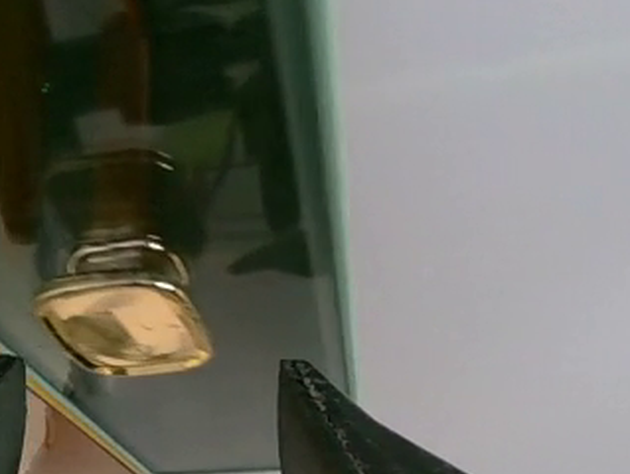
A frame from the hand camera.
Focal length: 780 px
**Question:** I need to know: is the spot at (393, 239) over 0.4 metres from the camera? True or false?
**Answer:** True

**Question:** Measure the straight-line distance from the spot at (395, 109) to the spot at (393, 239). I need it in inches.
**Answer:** 3.1 inches

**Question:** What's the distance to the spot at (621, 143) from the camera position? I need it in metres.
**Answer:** 0.485 metres

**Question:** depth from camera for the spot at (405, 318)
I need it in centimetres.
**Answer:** 49.5 centimetres

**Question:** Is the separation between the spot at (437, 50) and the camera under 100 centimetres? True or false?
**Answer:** True

